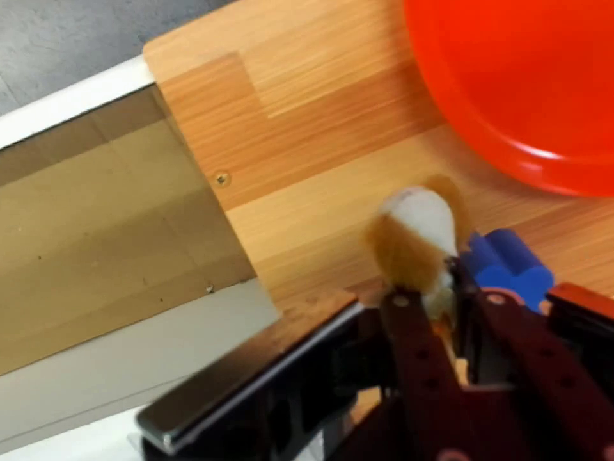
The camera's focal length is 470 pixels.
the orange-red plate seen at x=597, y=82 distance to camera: 177 mm
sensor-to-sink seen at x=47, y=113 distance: 217 mm
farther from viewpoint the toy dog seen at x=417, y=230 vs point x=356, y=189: point x=356, y=189
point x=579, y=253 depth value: 214 mm
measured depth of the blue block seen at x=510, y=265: 185 mm
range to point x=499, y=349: 102 mm
